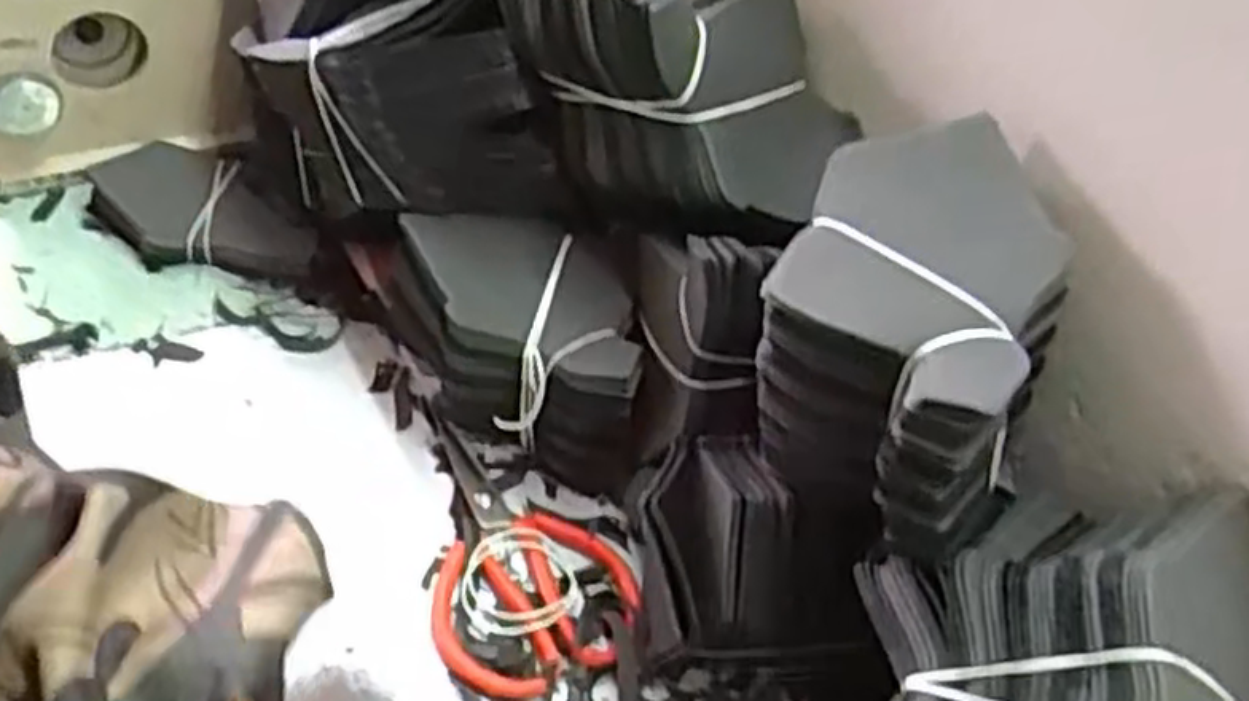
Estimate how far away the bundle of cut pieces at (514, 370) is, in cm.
63.7
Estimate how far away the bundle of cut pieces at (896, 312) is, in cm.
47.6
